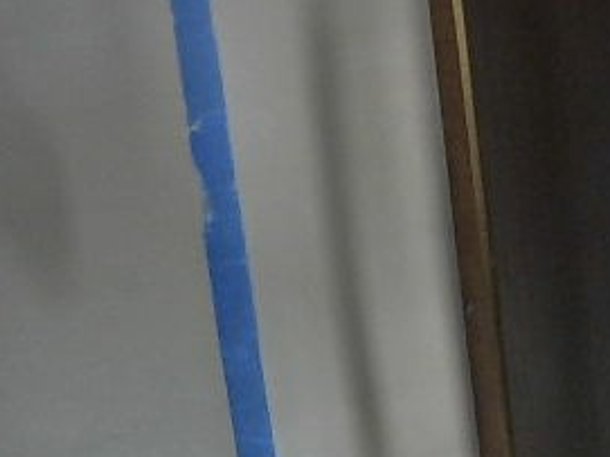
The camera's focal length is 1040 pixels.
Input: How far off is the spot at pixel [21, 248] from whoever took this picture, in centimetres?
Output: 23.7cm.
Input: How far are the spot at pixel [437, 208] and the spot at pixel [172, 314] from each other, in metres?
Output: 0.077m.
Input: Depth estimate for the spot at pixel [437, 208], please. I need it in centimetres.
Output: 27.8cm.
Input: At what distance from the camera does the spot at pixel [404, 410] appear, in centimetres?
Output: 27.6cm.
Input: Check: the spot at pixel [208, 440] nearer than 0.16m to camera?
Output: No.
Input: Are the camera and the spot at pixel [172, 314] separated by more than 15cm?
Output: Yes.
